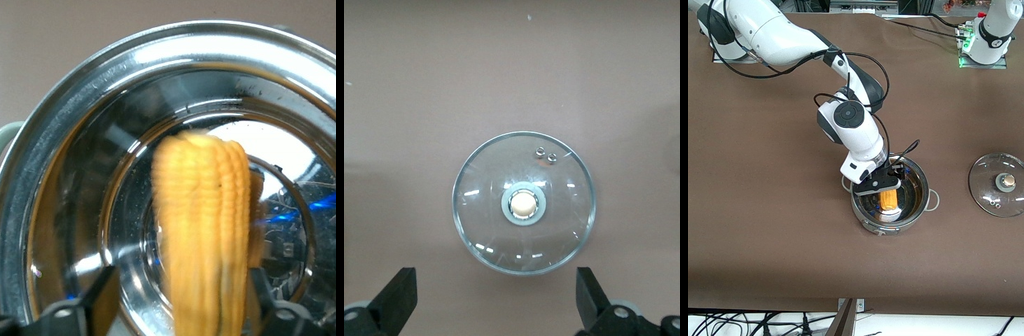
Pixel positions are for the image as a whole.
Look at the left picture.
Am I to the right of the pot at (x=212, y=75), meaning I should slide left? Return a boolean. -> False
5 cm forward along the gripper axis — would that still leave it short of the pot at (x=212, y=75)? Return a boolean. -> False
